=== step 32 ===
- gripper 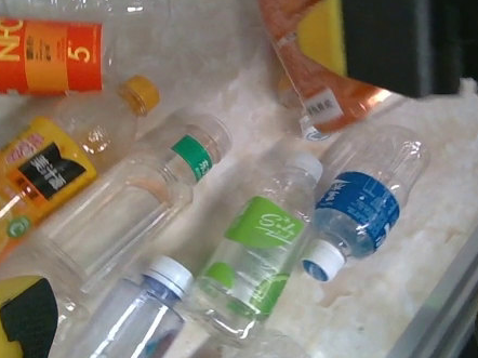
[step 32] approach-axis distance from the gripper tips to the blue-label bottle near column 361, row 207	9 inches
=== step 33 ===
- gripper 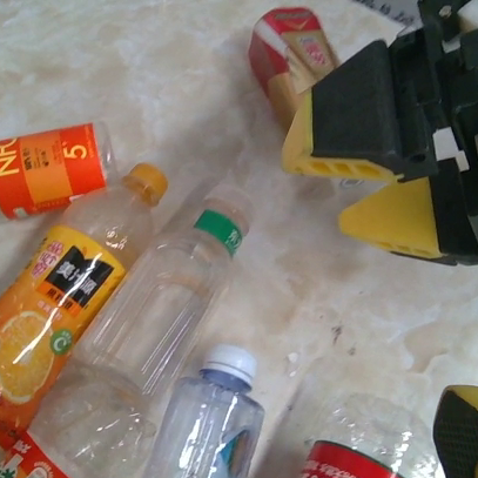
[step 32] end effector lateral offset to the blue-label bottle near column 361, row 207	right by 3 inches
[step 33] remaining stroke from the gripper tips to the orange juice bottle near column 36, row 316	6 inches
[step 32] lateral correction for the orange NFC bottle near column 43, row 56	left
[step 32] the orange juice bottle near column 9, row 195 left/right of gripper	left
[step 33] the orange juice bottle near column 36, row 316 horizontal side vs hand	left
